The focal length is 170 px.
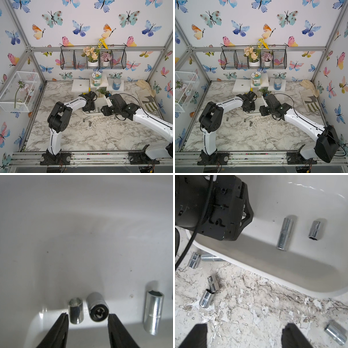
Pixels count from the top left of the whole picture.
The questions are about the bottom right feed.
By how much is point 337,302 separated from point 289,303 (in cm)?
6.5

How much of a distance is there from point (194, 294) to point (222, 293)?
5.6cm

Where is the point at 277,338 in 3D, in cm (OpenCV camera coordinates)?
(2.2, 10.4, 26.6)

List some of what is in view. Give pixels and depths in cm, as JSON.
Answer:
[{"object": "long socket", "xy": [285, 233], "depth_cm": 26.0}, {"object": "stubby socket", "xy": [315, 231], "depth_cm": 25.4}]

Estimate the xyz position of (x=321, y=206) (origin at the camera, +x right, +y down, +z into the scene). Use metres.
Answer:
(0.091, -0.080, 0.264)

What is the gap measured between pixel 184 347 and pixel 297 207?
0.802 feet

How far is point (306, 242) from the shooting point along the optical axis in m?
0.27

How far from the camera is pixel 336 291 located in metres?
0.19

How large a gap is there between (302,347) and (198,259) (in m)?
0.25

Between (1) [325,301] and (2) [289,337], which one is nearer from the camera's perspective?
(2) [289,337]

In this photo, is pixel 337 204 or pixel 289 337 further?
pixel 337 204

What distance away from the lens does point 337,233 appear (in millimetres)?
258

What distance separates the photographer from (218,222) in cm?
16.5

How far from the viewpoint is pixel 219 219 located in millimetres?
161

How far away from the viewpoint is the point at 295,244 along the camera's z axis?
0.879 ft

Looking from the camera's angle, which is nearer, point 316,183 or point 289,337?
point 289,337

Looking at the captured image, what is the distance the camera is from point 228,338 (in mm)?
278

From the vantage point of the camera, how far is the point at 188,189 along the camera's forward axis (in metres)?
0.13
